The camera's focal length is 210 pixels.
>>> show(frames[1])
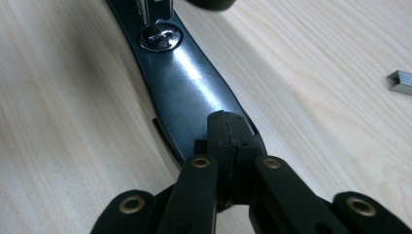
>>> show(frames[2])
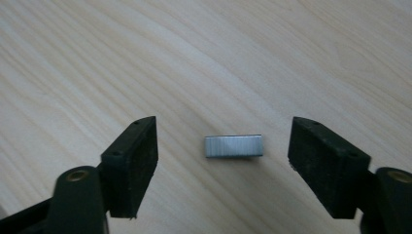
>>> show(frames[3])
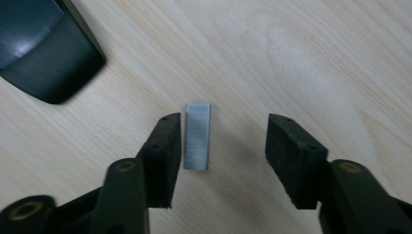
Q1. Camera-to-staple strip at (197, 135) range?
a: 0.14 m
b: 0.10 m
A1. b

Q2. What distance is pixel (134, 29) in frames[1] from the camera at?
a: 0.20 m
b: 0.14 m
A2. b

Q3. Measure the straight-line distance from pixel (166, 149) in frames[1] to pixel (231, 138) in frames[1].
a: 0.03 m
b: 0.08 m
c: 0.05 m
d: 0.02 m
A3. c

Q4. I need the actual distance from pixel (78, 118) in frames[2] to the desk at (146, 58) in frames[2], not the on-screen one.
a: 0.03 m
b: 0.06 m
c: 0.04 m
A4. b

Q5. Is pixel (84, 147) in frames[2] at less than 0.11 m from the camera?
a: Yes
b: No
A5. b

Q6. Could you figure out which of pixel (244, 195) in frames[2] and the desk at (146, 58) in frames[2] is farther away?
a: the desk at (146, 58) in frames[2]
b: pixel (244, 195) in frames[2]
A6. a

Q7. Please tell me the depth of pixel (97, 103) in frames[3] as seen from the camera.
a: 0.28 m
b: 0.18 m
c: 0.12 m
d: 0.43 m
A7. c

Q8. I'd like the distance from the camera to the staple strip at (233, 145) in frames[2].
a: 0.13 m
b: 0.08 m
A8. a

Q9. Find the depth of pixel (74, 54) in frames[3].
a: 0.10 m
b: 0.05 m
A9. a

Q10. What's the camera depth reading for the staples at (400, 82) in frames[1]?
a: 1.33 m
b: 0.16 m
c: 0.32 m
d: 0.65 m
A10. b

